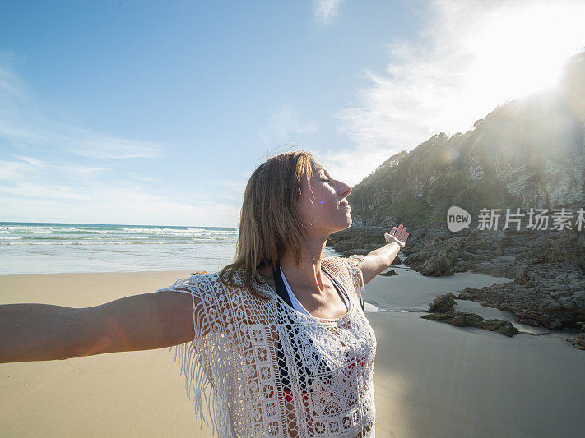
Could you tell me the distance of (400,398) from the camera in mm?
2683

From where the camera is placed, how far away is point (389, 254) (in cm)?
256

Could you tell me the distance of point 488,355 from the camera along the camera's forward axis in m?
3.25

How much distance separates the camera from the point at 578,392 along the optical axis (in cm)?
255

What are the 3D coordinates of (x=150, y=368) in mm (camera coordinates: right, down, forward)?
(-1610, 1709, 3246)

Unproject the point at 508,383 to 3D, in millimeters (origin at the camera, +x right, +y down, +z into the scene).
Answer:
(2168, 1652, 2750)

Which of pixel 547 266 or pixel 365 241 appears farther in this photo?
pixel 365 241

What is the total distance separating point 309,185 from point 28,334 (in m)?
1.22

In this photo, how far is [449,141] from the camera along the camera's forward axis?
86.2 feet

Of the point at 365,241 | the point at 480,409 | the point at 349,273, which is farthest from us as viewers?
the point at 365,241

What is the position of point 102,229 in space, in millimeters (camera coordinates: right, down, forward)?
(-27386, 1542, 41293)

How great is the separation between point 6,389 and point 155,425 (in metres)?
1.61

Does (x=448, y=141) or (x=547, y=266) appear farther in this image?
(x=448, y=141)

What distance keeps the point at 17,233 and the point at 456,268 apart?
107 ft

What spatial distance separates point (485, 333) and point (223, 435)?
13.0ft

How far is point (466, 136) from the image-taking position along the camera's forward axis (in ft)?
78.9

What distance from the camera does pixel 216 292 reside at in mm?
1191

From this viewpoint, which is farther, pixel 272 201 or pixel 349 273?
pixel 349 273

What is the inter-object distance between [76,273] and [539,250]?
1289 cm

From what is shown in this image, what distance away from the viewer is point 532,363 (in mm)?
3017

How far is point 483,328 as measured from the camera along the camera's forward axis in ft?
12.9

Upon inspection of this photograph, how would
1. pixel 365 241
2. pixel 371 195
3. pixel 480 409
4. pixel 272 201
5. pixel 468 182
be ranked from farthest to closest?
1. pixel 371 195
2. pixel 468 182
3. pixel 365 241
4. pixel 480 409
5. pixel 272 201

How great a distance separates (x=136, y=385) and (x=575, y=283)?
20.3 feet
